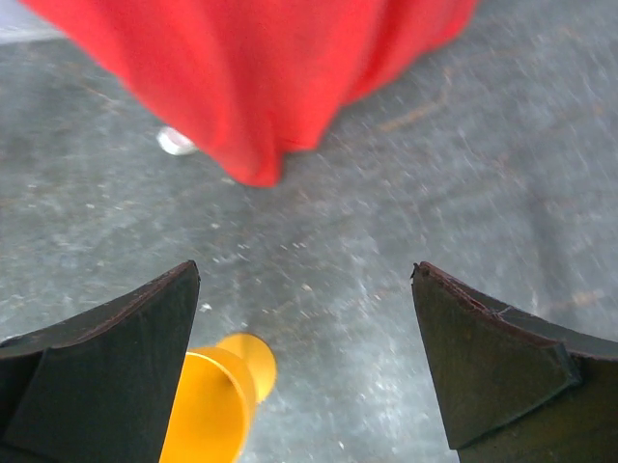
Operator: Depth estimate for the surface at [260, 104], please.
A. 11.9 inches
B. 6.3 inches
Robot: A
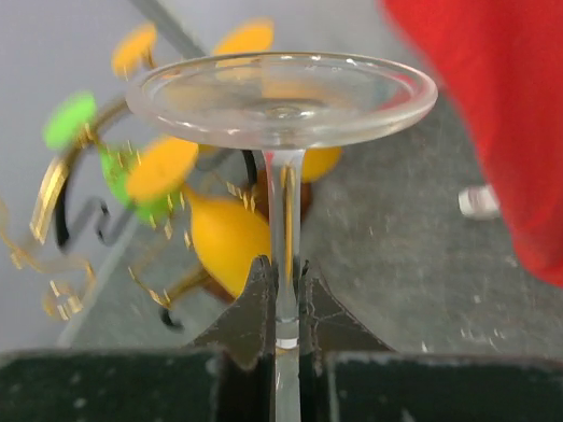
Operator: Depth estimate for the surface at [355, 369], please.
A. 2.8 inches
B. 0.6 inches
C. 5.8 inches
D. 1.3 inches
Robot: D
